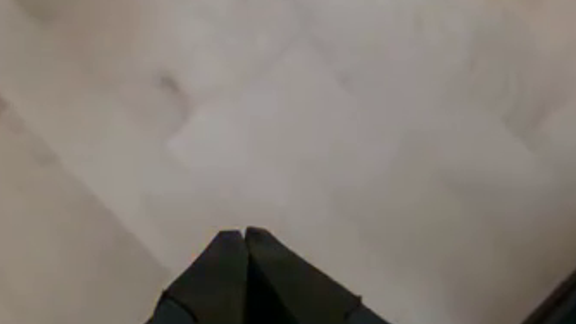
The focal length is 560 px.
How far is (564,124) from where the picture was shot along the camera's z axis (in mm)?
331

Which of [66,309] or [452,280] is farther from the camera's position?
[452,280]

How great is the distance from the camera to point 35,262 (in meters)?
0.288

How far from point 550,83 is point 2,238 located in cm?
31.3

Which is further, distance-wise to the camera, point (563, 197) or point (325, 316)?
point (563, 197)

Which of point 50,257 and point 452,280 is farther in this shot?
point 452,280

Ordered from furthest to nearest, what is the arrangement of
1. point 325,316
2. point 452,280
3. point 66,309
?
point 452,280, point 66,309, point 325,316

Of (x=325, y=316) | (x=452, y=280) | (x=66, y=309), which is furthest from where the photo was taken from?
(x=452, y=280)

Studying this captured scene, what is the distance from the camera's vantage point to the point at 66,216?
0.957 ft

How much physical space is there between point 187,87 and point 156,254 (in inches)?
3.68

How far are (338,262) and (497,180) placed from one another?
0.097 m

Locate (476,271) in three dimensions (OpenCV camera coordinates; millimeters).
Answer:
(98, 58, 319)

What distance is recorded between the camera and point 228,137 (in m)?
0.306

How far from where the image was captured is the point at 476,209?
321 mm

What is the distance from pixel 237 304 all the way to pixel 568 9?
12.75 inches

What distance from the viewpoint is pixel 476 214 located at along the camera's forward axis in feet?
1.054

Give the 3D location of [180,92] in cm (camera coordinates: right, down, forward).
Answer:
(-6.0, -3.9, 30.4)

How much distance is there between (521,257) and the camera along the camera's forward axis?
1.059 feet

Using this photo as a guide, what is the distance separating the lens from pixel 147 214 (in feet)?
0.977

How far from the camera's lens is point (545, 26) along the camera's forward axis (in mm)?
333

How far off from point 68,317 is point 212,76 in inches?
6.07

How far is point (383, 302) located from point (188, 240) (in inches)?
4.31

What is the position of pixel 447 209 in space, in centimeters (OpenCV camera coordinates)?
(8.4, 2.5, 31.9)
